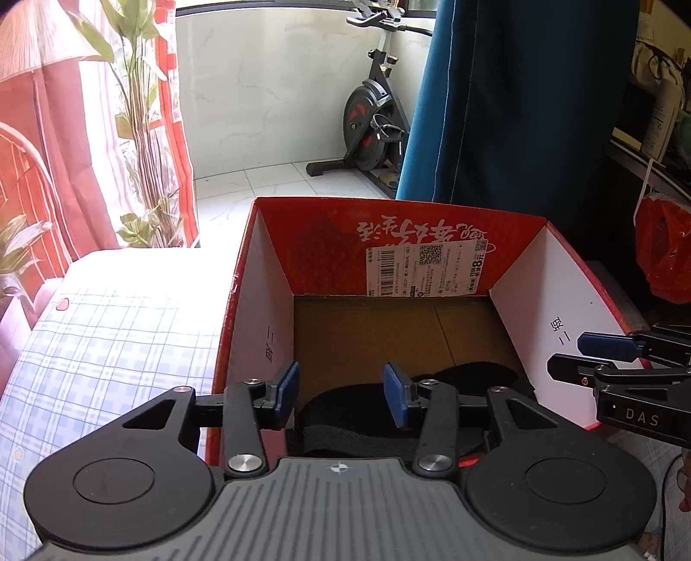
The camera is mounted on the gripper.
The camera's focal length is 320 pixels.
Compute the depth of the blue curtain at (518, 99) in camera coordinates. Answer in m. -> 0.31
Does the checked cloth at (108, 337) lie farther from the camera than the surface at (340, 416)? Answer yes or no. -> Yes
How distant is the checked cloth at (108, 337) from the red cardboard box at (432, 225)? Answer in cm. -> 37
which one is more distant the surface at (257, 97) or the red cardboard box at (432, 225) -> surface at (257, 97)
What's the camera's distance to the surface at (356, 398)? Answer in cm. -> 26
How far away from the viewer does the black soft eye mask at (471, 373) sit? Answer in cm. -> 29
